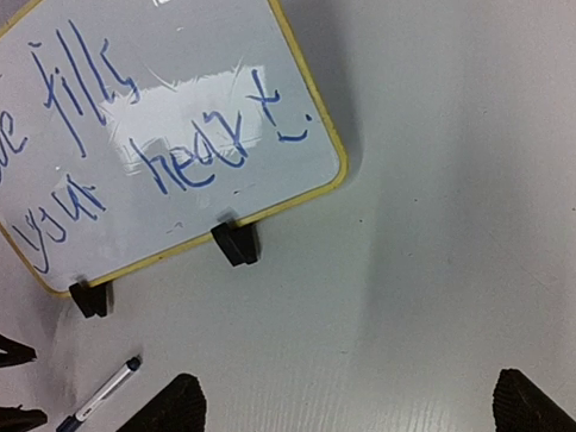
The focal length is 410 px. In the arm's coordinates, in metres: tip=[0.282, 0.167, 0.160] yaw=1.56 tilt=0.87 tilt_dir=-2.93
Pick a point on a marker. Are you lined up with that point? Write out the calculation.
Marker: pixel (100, 395)
Going straight down, the gripper lands at: (418, 362)
Gap right in the picture: about -0.275 m
Gap up in the picture: about -0.051 m
Picture right, in the arm's axes = (cos(yaw), sin(yaw)) = (cos(1.56), sin(1.56)) = (0.011, 1.000)
Picture up, in the arm's axes = (-sin(yaw), cos(yaw)) = (-1.000, 0.011)
Move = gap right * picture right + gap up * picture up = -0.275 * (0.011, 1.000) + (-0.051) * (-1.000, 0.011) = (0.048, -0.276) m
Target = tip + move = (0.282, 0.167) + (0.048, -0.276) = (0.330, -0.109) m
Distance to move = sqrt(0.048^2 + (-0.276)^2) = 0.280 m
Lined up (within 0.02 m)? 0.280 >= 0.02, so no
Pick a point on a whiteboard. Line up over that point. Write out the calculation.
Whiteboard: pixel (216, 45)
Going straight down, the gripper lands at: (418, 362)
Gap right in the picture: about -0.095 m
Gap up in the picture: about 0.174 m
Picture right, in the arm's axes = (cos(yaw), sin(yaw)) = (cos(1.56), sin(1.56)) = (0.011, 1.000)
Picture up, in the arm's axes = (-sin(yaw), cos(yaw)) = (-1.000, 0.011)
Move = gap right * picture right + gap up * picture up = -0.095 * (0.011, 1.000) + 0.174 * (-1.000, 0.011) = (-0.175, -0.093) m
Target = tip + move = (0.282, 0.167) + (-0.175, -0.093) = (0.107, 0.074) m
Distance to move = sqrt((-0.175)^2 + (-0.093)^2) = 0.198 m
Lined up already (within 0.02 m)? 0.198 >= 0.02, so no
